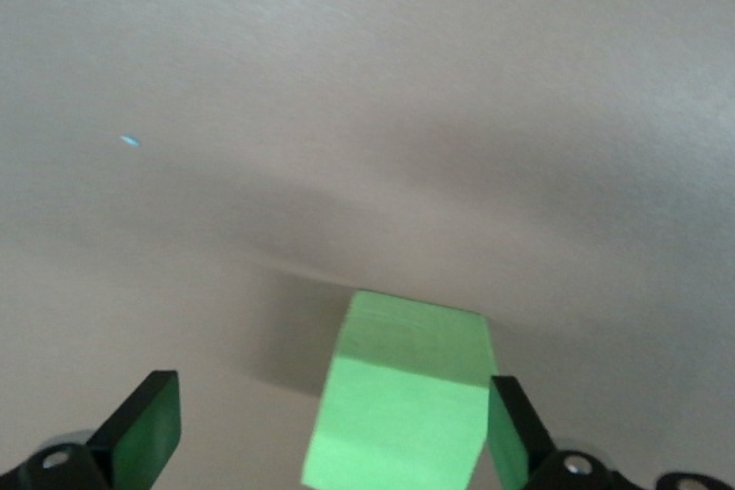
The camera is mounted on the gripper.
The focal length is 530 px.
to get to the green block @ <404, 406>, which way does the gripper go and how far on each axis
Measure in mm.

right: 23 mm / down: 12 mm / forward: 21 mm

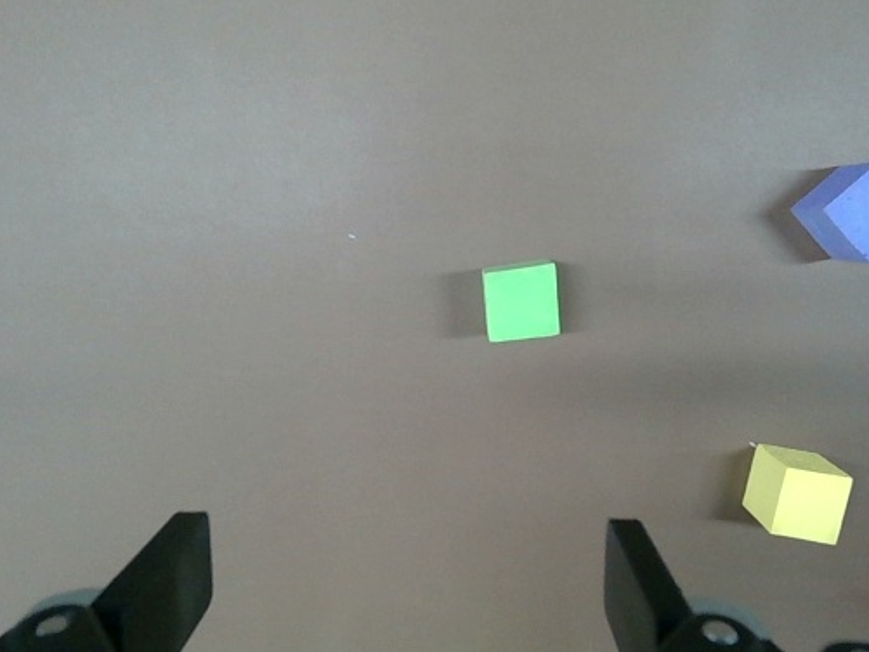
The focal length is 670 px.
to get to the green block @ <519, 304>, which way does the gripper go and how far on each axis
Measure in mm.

right: 66 mm / up: 23 mm / forward: 400 mm

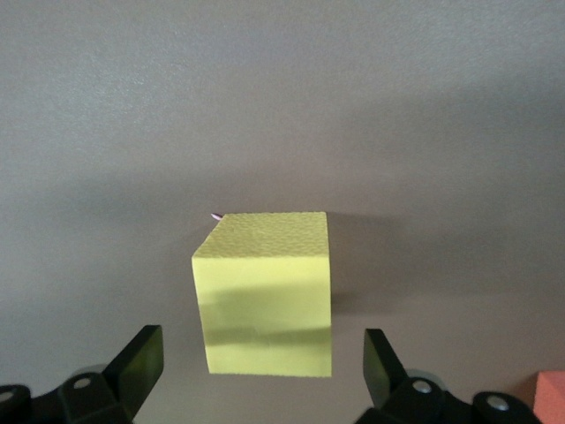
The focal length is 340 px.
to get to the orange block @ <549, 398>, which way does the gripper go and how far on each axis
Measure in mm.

right: 172 mm / down: 53 mm / forward: 39 mm

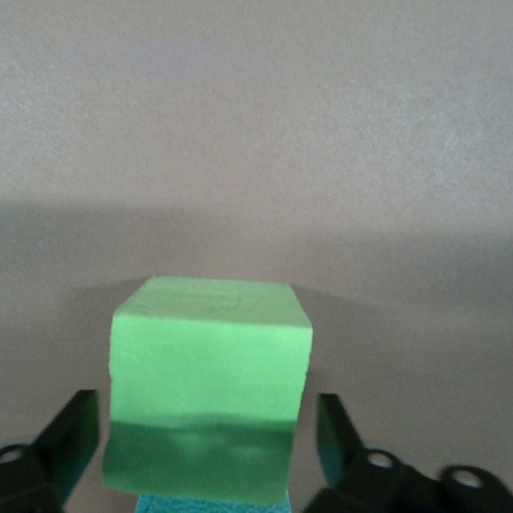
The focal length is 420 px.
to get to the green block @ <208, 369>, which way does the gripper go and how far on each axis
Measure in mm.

right: 3 mm / up: 34 mm / back: 39 mm

